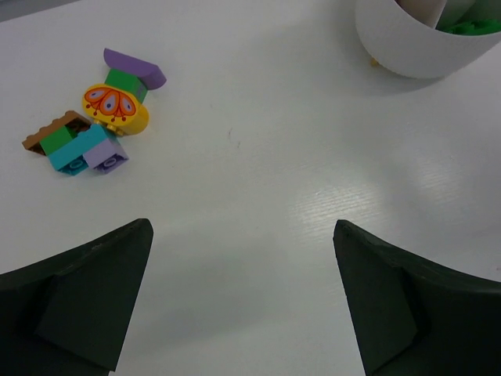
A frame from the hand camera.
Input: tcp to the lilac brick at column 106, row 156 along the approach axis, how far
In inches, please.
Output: 5.7 inches.
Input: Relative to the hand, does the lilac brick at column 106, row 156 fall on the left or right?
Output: Left.
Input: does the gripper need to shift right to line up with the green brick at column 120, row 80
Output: No.
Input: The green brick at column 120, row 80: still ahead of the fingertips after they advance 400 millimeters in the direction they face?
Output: No.
